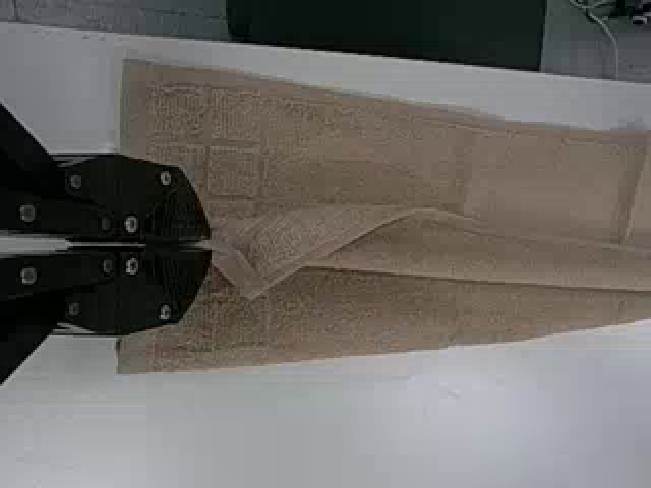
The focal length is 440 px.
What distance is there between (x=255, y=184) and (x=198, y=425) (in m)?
0.160

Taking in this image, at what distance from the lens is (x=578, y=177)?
0.360 meters

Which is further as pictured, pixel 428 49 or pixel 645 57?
pixel 645 57

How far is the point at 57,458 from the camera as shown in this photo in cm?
26.0

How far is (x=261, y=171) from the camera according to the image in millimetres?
269

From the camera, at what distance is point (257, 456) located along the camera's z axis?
0.312 m

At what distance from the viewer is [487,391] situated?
391mm

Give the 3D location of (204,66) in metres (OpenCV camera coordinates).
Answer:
(-0.066, -0.098, 0.247)

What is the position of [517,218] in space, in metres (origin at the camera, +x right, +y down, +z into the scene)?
(0.154, -0.020, 0.344)

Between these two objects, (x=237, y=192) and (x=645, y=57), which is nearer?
(x=237, y=192)

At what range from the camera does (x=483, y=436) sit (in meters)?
0.402

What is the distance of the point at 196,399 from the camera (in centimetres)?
28.6

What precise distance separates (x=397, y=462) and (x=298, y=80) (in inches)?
12.15

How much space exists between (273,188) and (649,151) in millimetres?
358

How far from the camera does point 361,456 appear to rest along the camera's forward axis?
13.73 inches

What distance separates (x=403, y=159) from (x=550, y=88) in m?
0.138

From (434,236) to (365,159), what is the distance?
0.074m

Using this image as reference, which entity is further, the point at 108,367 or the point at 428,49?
the point at 428,49

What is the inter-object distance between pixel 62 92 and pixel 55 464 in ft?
0.674

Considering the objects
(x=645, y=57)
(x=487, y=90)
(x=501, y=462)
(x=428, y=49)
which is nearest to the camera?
(x=487, y=90)

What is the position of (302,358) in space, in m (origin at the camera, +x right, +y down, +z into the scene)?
(-0.016, 0.080, 0.308)

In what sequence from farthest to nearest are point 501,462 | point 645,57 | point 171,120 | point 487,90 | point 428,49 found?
point 645,57 > point 428,49 > point 501,462 > point 487,90 > point 171,120

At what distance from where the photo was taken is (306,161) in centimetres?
27.7
